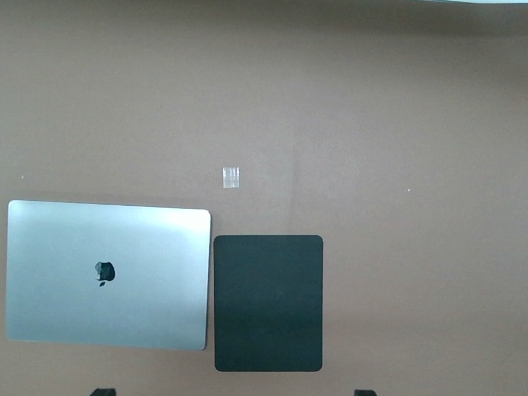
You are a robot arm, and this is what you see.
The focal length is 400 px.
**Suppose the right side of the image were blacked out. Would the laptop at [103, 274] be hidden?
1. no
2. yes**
1

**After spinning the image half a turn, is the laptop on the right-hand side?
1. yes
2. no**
1

